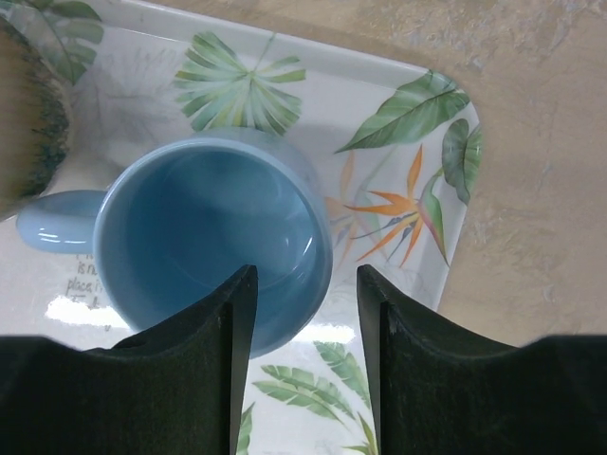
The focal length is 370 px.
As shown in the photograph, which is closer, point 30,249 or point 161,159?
point 161,159

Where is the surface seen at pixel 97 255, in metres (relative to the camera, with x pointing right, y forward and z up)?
(-0.079, 0.137, -0.009)

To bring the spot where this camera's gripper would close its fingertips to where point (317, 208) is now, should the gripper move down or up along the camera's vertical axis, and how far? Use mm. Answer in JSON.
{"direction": "up", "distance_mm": 25}

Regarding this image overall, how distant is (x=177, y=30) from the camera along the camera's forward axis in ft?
0.650

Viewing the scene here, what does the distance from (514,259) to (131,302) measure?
0.233 meters

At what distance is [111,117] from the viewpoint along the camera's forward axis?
0.682 feet

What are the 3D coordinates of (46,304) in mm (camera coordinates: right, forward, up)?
(-165, 231, -45)

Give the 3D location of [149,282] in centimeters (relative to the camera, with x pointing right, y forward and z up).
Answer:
(-7.3, 17.0, -2.3)

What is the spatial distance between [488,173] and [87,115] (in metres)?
0.242

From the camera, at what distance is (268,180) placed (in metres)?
0.214

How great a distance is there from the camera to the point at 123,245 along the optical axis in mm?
150

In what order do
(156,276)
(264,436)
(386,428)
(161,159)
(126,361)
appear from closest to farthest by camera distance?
1. (126,361)
2. (386,428)
3. (161,159)
4. (156,276)
5. (264,436)

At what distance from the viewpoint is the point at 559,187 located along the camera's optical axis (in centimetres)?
23.9

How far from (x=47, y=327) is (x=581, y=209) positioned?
1.166 feet

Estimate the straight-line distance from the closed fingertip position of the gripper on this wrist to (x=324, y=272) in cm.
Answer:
0.7

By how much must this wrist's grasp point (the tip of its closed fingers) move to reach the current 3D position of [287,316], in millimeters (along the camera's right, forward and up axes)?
(-8, 12, -20)

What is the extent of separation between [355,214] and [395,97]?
73 mm

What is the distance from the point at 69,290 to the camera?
0.229 metres

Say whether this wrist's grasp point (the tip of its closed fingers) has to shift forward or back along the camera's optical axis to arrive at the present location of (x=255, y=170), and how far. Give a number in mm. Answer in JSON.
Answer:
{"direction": "forward", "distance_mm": 63}

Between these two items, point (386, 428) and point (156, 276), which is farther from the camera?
point (156, 276)

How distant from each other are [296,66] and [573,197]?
0.196 m

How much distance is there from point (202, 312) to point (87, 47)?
185mm

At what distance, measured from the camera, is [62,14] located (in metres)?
0.195

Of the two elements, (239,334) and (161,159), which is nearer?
(239,334)

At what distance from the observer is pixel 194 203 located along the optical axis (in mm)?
216

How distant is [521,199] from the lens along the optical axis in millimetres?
240

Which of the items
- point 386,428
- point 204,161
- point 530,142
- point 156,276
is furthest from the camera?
point 530,142
